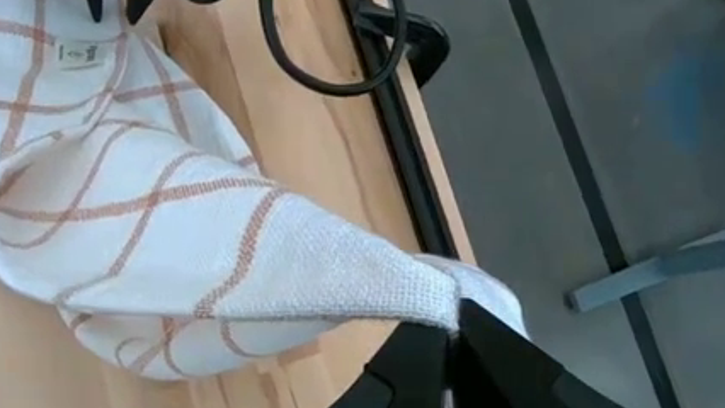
<question>Which of these is closer to the viewer: the spot at (5, 325) or the spot at (533, 130)?</question>
<answer>spot at (5, 325)</answer>
<question>Please estimate how far the spot at (533, 130) lies from the spot at (438, 124). Report lengths in m. Round it. Number only.</question>
<answer>0.3</answer>
<question>Is the spot at (679, 242) nearer the camera than the spot at (327, 198), or is it the reverse?</question>
<answer>spot at (327, 198)</answer>
<question>Judge whether the spot at (516, 153) lies more than 3 metres away from the camera.</question>
<answer>no</answer>
<question>depth check: the spot at (438, 124) beyond the spot at (249, 90)?</question>
<answer>yes</answer>
